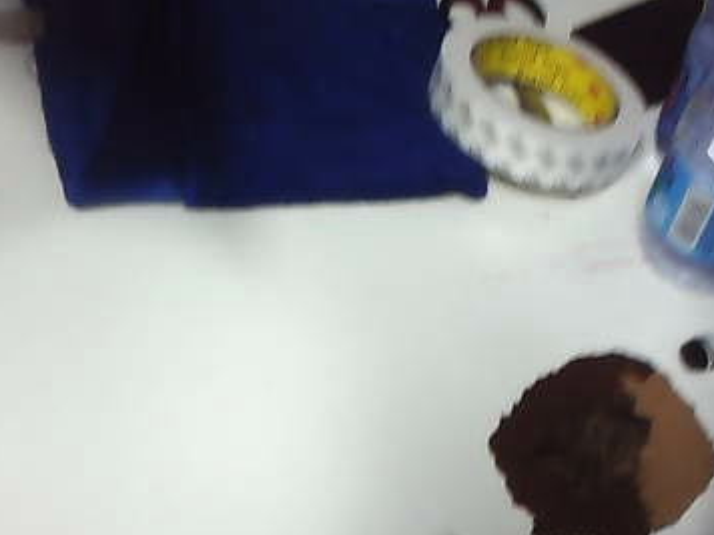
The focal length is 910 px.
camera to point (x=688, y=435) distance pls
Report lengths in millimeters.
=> 374 millimeters.
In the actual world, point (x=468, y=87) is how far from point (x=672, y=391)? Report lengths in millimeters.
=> 176 millimeters.
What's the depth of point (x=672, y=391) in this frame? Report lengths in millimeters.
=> 389 millimeters.
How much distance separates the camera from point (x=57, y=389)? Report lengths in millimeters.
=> 368 millimeters.
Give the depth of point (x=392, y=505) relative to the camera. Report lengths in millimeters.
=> 340 millimeters.
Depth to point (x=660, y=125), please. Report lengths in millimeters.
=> 482 millimeters.
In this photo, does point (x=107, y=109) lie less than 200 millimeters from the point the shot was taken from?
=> No.
